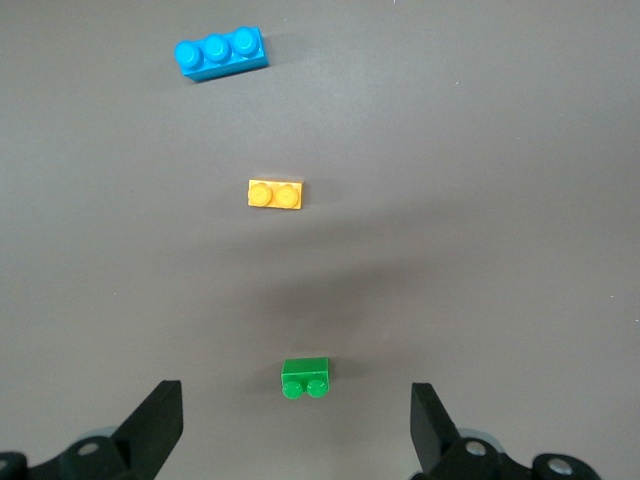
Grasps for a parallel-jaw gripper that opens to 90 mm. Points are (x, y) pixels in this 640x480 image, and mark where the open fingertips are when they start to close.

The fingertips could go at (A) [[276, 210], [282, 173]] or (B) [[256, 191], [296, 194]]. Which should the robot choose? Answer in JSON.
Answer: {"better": "A", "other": "too_narrow"}

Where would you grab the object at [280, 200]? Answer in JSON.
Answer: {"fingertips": [[276, 212], [277, 172]]}

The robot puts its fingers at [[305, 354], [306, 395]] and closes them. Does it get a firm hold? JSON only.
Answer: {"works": true}

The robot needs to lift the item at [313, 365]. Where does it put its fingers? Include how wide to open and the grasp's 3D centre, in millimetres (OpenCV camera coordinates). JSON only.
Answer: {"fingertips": [[304, 395], [306, 355]], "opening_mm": 63, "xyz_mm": [-25, 181, 534]}

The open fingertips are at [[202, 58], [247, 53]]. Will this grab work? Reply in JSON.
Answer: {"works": false, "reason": "too_narrow"}

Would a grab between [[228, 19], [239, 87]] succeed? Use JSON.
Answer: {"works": true}

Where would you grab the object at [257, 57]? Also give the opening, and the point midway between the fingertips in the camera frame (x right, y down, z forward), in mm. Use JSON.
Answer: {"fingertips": [[218, 31], [230, 79]], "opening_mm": 52, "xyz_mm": [-111, -213, 435]}

